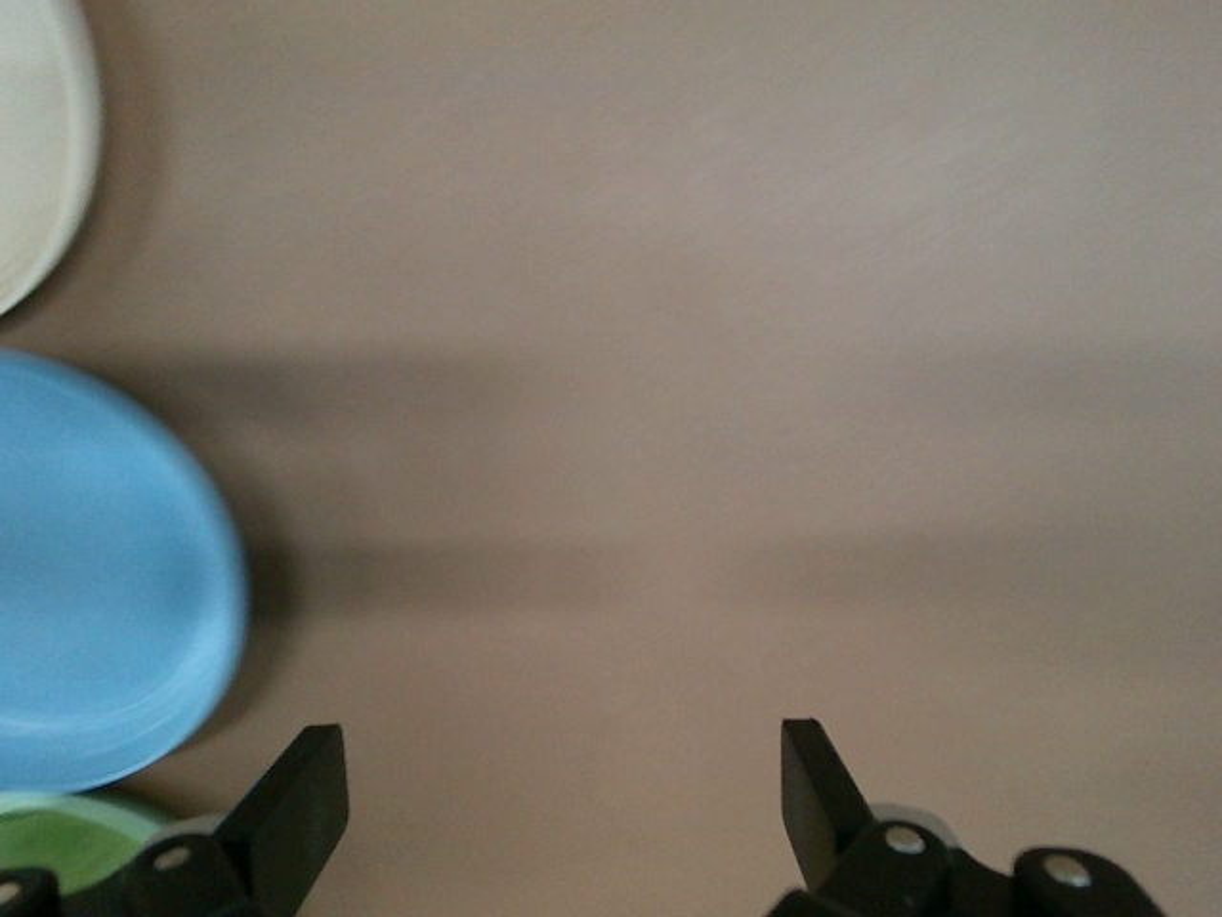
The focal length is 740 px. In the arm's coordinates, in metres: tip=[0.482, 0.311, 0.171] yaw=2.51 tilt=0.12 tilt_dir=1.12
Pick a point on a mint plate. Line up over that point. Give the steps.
Mint plate: at (58, 831)
Where the gripper would land: (578, 508)
Gap right in the image: about -0.251 m
Gap up in the image: about -0.155 m
Image right, in the arm's axes = (cos(yaw), sin(yaw)) = (cos(2.51), sin(2.51)) = (-0.807, 0.590)
Image up, in the arm's axes = (-sin(yaw), cos(yaw)) = (-0.590, -0.807)
Move = gap right * image right + gap up * image up = -0.251 * (-0.807, 0.590) + (-0.155) * (-0.590, -0.807) = (0.294, -0.023) m
New position = tip + move = (0.482, 0.311) + (0.294, -0.023) = (0.776, 0.288) m
Distance to move = sqrt(0.294^2 + (-0.023)^2) = 0.295 m
Lined up already (within 0.02 m)? 0.295 >= 0.02, so no
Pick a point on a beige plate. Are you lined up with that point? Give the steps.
Beige plate: at (29, 155)
Where the gripper would land: (578, 508)
Gap right in the image: about -0.205 m
Gap up in the image: about 0.146 m
Image right, in the arm's axes = (cos(yaw), sin(yaw)) = (cos(2.51), sin(2.51)) = (-0.807, 0.590)
Image up, in the arm's axes = (-sin(yaw), cos(yaw)) = (-0.590, -0.807)
Move = gap right * image right + gap up * image up = -0.205 * (-0.807, 0.590) + 0.146 * (-0.590, -0.807) = (0.079, -0.239) m
New position = tip + move = (0.482, 0.311) + (0.079, -0.239) = (0.561, 0.072) m
Distance to move = sqrt(0.079^2 + (-0.239)^2) = 0.252 m
Lined up (within 0.02 m)? 0.252 >= 0.02, so no
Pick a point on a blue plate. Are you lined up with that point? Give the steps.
Blue plate: at (96, 575)
Where the gripper would land: (578, 508)
Gap right in the image: about -0.214 m
Gap up in the image: about -0.026 m
Image right, in the arm's axes = (cos(yaw), sin(yaw)) = (cos(2.51), sin(2.51)) = (-0.807, 0.590)
Image up, in the arm's axes = (-sin(yaw), cos(yaw)) = (-0.590, -0.807)
Move = gap right * image right + gap up * image up = -0.214 * (-0.807, 0.590) + (-0.026) * (-0.590, -0.807) = (0.188, -0.105) m
New position = tip + move = (0.482, 0.311) + (0.188, -0.105) = (0.670, 0.206) m
Distance to move = sqrt(0.188^2 + (-0.105)^2) = 0.215 m
Lined up (within 0.02 m)? 0.215 >= 0.02, so no
